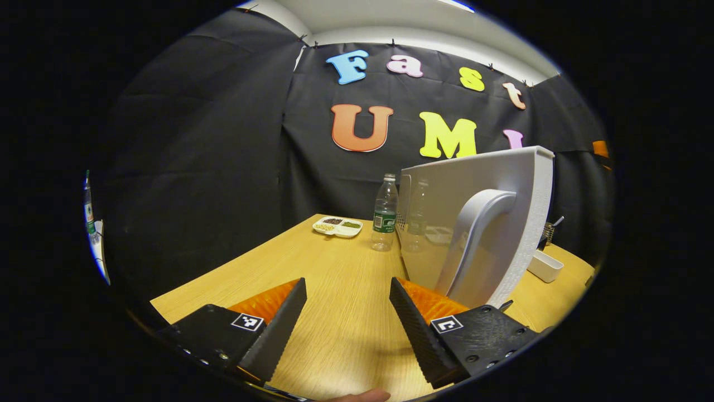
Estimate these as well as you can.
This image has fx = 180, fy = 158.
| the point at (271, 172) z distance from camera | 72.6 centimetres |
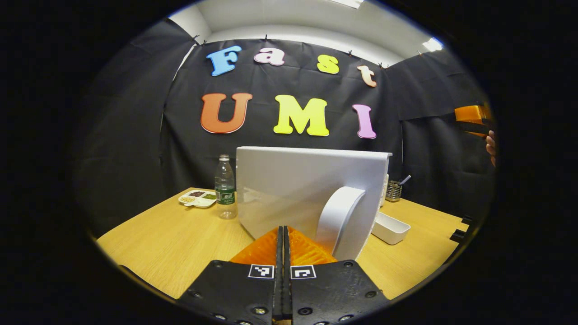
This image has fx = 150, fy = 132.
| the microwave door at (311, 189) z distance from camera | 15.0 centimetres |
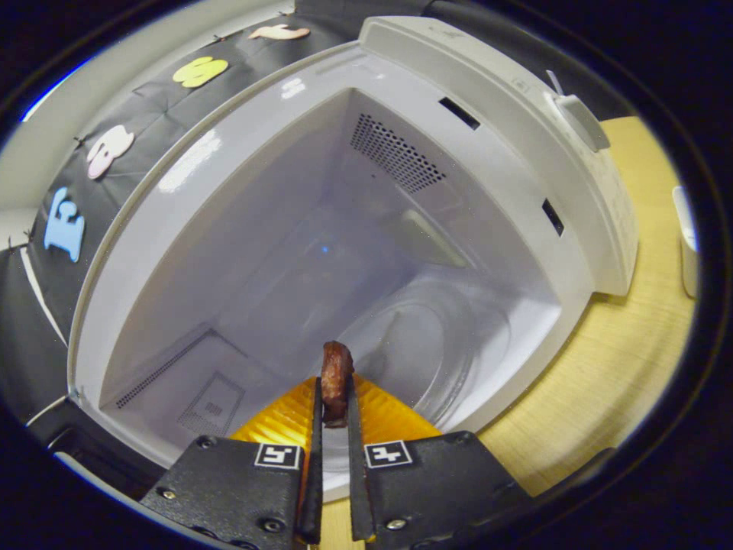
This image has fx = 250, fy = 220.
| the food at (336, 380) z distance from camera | 12.3 centimetres |
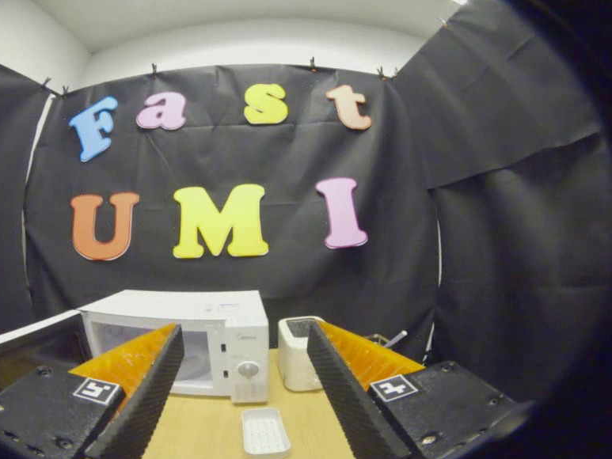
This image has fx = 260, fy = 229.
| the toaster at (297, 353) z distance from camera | 49.3 centimetres |
